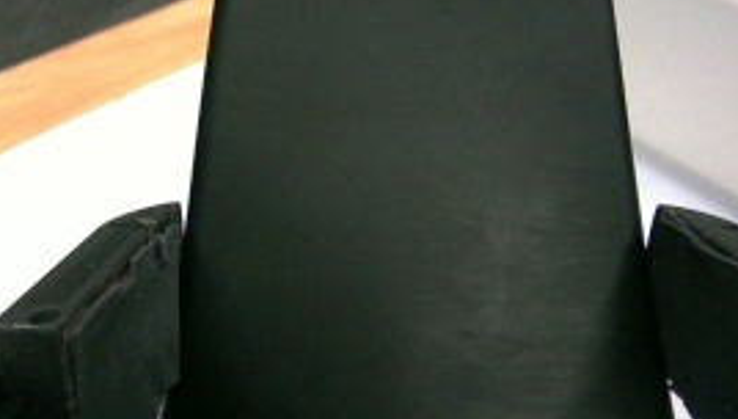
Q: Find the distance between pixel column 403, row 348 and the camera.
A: It's about 9.3 cm away.
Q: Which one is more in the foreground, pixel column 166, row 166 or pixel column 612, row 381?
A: Pixel column 612, row 381 sits closer.
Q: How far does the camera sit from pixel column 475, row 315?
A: It's about 9.4 cm away.
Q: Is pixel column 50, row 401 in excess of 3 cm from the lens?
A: yep
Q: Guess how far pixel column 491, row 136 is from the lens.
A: I'd estimate 11.0 cm.
